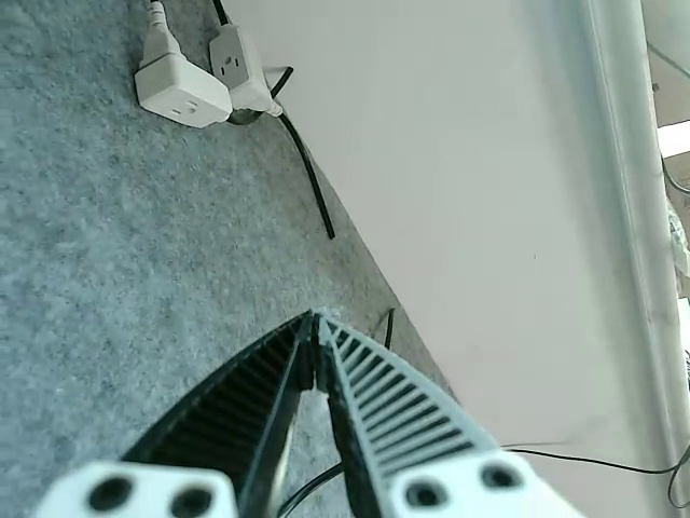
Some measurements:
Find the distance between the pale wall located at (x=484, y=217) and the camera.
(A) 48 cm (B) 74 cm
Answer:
A
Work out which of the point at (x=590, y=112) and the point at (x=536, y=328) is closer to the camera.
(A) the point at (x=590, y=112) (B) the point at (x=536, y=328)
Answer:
A
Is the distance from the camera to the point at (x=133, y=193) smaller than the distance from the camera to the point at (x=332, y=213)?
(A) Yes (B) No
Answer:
A
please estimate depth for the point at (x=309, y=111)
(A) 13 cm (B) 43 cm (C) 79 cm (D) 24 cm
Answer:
B
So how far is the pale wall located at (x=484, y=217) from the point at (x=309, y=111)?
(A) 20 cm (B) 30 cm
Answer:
A
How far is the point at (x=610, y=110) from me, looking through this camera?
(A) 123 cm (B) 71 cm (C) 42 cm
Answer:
C
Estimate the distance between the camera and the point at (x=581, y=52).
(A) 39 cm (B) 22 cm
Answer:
A
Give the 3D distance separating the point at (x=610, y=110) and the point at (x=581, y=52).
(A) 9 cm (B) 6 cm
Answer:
B
